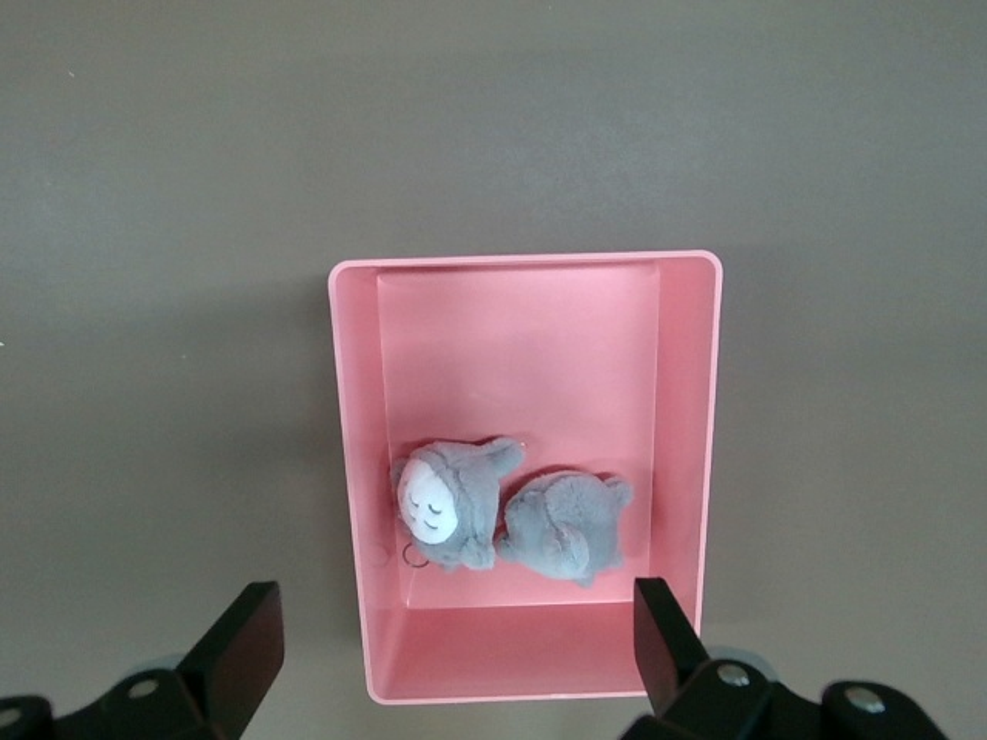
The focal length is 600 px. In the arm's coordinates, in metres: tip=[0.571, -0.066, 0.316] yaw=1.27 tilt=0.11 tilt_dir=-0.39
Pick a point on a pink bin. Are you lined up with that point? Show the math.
Pink bin: pixel (580, 355)
Where the gripper would land: (482, 359)
Gap right in the picture ~ 0.077 m
Gap up in the picture ~ 0.002 m
Picture right, in the arm's axes = (cos(yaw), sin(yaw)) = (cos(1.27), sin(1.27)) = (0.296, 0.955)
Picture up, in the arm's axes = (-sin(yaw), cos(yaw)) = (-0.955, 0.296)
Move = gap right * picture right + gap up * picture up = 0.077 * (0.296, 0.955) + 0.002 * (-0.955, 0.296) = (0.021, 0.074) m
Target = tip + move = (0.571, -0.066) + (0.021, 0.074) = (0.592, 0.008) m
Length of the move = sqrt(0.021**2 + 0.074**2) = 0.077 m
Lined up (within 0.02 m)? 0.077 >= 0.02, so no
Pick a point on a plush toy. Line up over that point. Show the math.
Plush toy: pixel (560, 520)
Where the gripper would land: (482, 359)
Gap right in the picture ~ 0.055 m
Gap up in the picture ~ -0.106 m
Picture right, in the arm's axes = (cos(yaw), sin(yaw)) = (cos(1.27), sin(1.27)) = (0.296, 0.955)
Picture up, in the arm's axes = (-sin(yaw), cos(yaw)) = (-0.955, 0.296)
Move = gap right * picture right + gap up * picture up = 0.055 * (0.296, 0.955) + (-0.106) * (-0.955, 0.296) = (0.118, 0.021) m
Target = tip + move = (0.571, -0.066) + (0.118, 0.021) = (0.689, -0.045) m
Length of the move = sqrt(0.118**2 + 0.021**2) = 0.120 m
Lined up before the move (within 0.02 m)? 0.120 >= 0.02, so no
